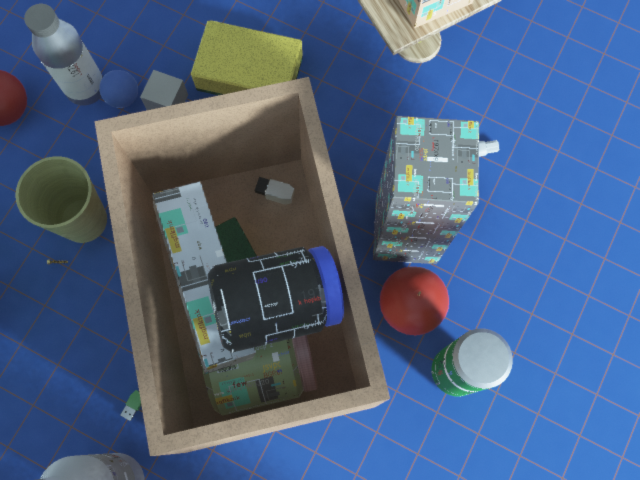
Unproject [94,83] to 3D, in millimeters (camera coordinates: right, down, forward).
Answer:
(-255, -177, 829)

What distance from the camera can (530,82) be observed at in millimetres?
867

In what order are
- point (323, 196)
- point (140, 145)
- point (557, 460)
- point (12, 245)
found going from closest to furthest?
point (323, 196) → point (140, 145) → point (557, 460) → point (12, 245)

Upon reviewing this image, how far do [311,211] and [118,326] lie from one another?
244mm

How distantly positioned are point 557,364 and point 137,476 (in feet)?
1.469

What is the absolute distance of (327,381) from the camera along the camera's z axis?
770 mm

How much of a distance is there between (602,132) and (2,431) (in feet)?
2.421

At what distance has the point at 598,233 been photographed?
2.685 feet

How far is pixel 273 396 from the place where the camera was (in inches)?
27.72

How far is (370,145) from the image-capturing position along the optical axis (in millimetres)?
844

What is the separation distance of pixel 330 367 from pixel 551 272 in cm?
26.5

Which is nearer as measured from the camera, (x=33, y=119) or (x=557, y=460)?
(x=557, y=460)

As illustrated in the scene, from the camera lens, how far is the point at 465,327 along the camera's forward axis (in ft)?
2.590

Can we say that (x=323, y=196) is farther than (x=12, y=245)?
No

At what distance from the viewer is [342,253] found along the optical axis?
63.5 cm

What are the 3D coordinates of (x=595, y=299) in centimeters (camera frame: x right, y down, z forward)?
(30.0, 6.5, 79.8)

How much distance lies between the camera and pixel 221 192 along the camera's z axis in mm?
825
